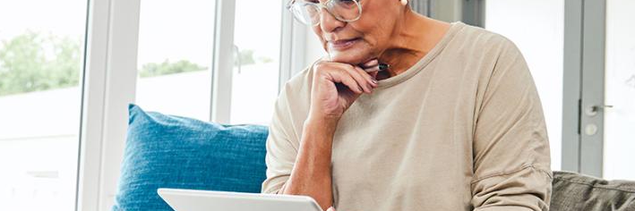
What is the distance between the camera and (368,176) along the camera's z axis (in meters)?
1.49

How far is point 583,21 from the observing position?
4486 millimetres

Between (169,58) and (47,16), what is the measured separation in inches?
22.6

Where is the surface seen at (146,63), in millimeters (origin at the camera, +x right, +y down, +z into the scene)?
(-613, -153, 3118)

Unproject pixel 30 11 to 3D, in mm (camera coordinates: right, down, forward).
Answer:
(-898, -296, 2700)

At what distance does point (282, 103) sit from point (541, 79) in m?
3.22

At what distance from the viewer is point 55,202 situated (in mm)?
2775

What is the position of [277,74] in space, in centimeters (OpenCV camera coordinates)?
(-18, -14, 385)

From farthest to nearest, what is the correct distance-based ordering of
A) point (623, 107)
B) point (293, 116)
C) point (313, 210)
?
point (623, 107), point (293, 116), point (313, 210)

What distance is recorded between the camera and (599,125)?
4392 millimetres

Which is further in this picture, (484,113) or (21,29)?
(21,29)

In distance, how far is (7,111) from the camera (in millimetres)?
2614

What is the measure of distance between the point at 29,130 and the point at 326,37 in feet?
4.82

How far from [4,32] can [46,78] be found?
0.68 ft

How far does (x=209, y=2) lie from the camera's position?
3407 mm

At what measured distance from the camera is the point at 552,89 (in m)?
4.61

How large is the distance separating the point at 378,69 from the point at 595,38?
317cm

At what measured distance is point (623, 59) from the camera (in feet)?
14.2

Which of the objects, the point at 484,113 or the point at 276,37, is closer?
the point at 484,113

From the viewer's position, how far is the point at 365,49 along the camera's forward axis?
1.52 metres

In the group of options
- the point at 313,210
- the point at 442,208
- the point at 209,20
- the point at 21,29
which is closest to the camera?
the point at 313,210

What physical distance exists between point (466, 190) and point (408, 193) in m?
0.09

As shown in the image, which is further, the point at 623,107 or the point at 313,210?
the point at 623,107
